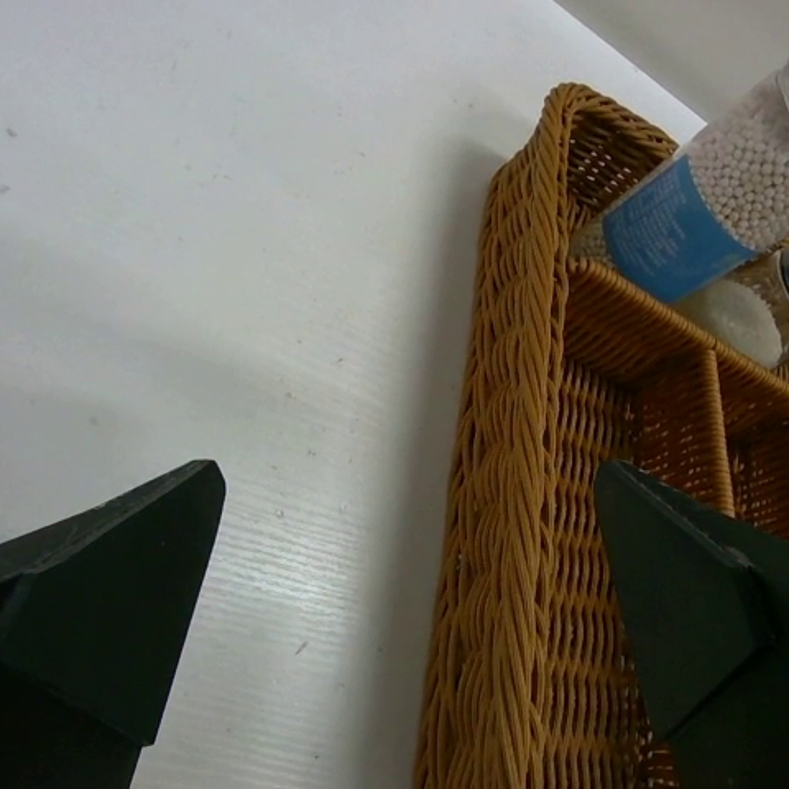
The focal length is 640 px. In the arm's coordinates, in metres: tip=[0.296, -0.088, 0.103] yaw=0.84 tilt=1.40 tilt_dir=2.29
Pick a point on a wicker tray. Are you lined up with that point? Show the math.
Wicker tray: at (513, 411)
Spot straight below the gripper: (270, 557)
Gap right in the image ≈ 0.068 m
Gap up in the image ≈ 0.052 m
Image right, in the arm's axes = (cos(yaw), sin(yaw)) = (cos(0.84), sin(0.84)) = (0.667, 0.745)
Image up, in the arm's axes = (-sin(yaw), cos(yaw)) = (-0.745, 0.667)
Move = gap right * image right + gap up * image up = 0.068 * (0.667, 0.745) + 0.052 * (-0.745, 0.667) = (0.007, 0.085) m
Target = tip + move = (0.296, -0.088) + (0.007, 0.085) = (0.303, -0.003) m
Distance to move = sqrt(0.007^2 + 0.085^2) = 0.085 m
Lined up (within 0.02 m)? 0.085 >= 0.02, so no
